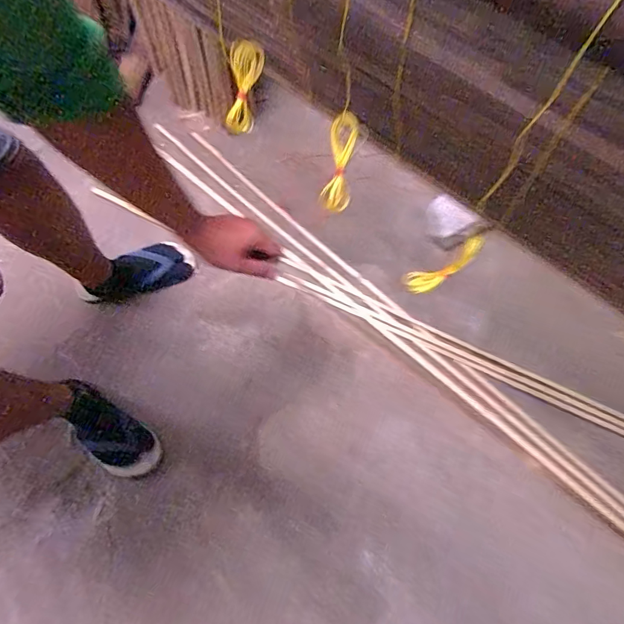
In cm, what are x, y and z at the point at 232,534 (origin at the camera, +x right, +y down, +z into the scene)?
(-16.3, 45.8, 95.1)

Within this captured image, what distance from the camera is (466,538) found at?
35.68 inches

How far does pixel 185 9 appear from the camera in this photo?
2.105ft

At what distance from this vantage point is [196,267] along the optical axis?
3.543 feet

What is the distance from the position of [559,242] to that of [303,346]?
66.5cm

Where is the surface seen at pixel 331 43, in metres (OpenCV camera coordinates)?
(0.021, -0.282, 0.466)

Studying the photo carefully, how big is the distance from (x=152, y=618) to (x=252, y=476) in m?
0.316

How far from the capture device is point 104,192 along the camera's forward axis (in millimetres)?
1146

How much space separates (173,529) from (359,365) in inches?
20.21

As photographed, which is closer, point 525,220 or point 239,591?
point 525,220

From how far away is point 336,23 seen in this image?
1.446 feet

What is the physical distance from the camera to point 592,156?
1.194 feet

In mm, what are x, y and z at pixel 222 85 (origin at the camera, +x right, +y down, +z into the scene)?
(-218, -550, 1096)

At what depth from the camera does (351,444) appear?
0.972 metres

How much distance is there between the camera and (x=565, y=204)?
16.41 inches

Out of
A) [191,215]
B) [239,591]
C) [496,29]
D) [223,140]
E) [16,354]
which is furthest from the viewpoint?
[223,140]

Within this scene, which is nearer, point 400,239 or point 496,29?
point 496,29

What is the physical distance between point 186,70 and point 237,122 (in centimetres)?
73.8

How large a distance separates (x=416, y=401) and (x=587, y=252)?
610 millimetres

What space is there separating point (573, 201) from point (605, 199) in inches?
1.09

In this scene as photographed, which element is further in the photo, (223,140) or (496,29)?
(223,140)

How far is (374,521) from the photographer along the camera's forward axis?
92.9 centimetres

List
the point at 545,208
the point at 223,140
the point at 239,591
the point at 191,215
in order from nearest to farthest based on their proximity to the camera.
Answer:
the point at 545,208 < the point at 191,215 < the point at 239,591 < the point at 223,140
